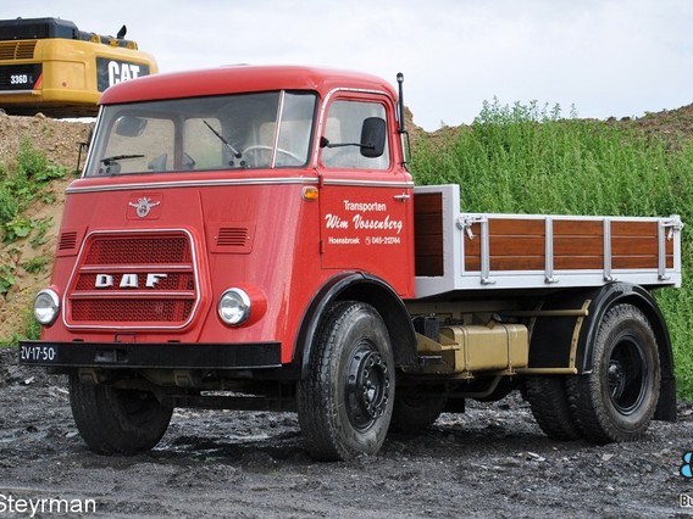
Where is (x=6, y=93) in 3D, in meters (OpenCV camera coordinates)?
(-6.60, -3.24, 26.50)

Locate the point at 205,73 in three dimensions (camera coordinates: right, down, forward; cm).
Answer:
(-105, -138, 1012)

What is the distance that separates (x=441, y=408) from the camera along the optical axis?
12.6 m

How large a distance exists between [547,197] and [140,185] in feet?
39.4

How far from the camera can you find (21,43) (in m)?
26.1

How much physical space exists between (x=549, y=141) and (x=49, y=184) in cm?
914

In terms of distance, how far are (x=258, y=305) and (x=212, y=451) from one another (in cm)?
227

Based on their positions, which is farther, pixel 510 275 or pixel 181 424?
pixel 181 424

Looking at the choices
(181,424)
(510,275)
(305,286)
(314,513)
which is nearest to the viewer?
(314,513)

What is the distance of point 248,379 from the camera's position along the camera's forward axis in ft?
31.8

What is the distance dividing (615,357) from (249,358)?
446 centimetres

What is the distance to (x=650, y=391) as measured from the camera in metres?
12.2

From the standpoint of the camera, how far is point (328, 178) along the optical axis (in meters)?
9.70

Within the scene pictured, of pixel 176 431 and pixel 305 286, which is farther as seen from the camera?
pixel 176 431

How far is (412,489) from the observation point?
8747mm

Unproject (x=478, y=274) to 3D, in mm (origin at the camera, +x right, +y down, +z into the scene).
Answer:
(1045, 120, 10735)

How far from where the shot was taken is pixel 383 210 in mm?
10240

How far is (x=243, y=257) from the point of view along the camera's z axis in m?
9.28

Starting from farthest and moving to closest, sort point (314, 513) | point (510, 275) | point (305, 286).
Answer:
point (510, 275) → point (305, 286) → point (314, 513)

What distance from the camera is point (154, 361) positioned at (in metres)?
9.27

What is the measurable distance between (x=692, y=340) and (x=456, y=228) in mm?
6332

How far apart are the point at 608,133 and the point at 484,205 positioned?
194 inches
